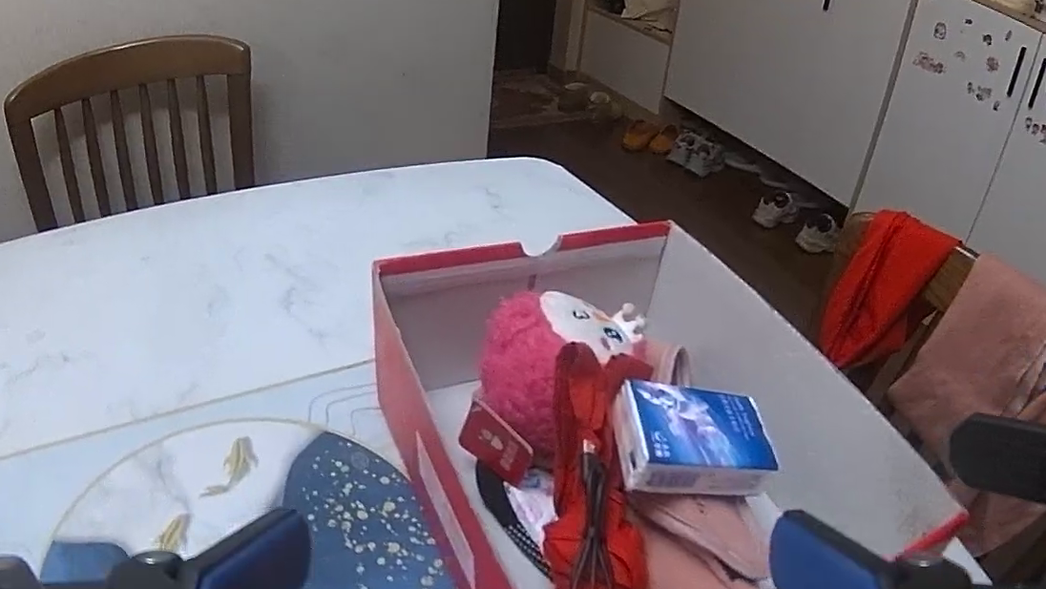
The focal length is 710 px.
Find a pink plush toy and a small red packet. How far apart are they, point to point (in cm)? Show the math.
Pink plush toy: pixel (533, 358), depth ≈ 37.1 cm
Small red packet: pixel (500, 444), depth ≈ 38.9 cm
Offset across the image ≈ 5.1 cm
Depth offset = 38.9 − 37.1 = 1.8 cm
Total distance = √(offset across the image² + depth offset²) = √(5.1² + 1.8²) = 5.4 cm
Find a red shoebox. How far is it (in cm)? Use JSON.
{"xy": [524, 258], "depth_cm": 43.7}
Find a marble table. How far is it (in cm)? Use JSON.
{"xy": [133, 291], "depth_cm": 52.3}
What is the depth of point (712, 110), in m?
2.59
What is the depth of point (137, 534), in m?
0.35
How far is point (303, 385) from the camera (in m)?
0.47
